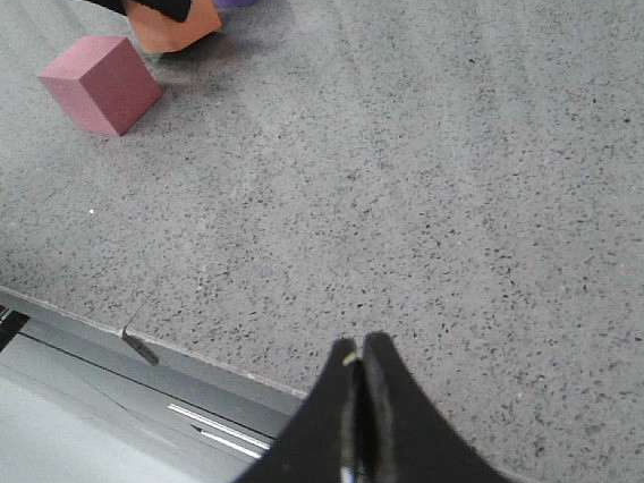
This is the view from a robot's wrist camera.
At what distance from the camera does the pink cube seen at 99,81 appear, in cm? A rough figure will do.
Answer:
Maybe 45 centimetres.
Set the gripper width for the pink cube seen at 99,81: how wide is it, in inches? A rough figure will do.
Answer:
Around 3 inches across.
